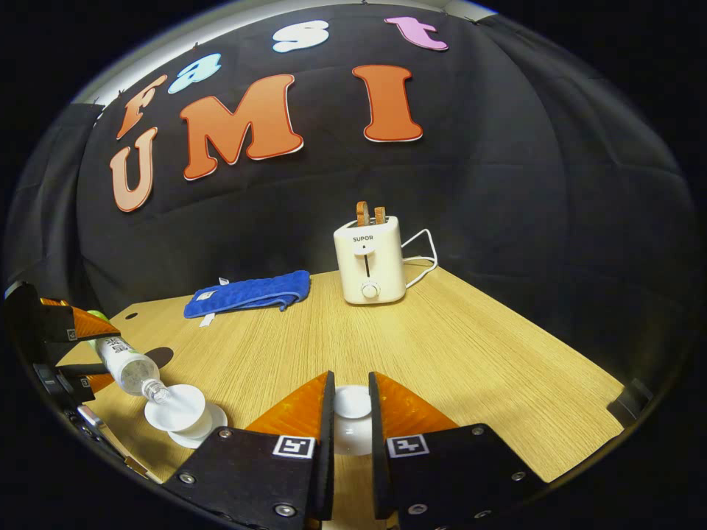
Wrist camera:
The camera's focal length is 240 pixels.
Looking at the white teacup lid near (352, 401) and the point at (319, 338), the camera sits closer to the white teacup lid near (352, 401).
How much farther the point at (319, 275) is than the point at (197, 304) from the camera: 17 cm.
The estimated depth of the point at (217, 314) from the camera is 50 cm.
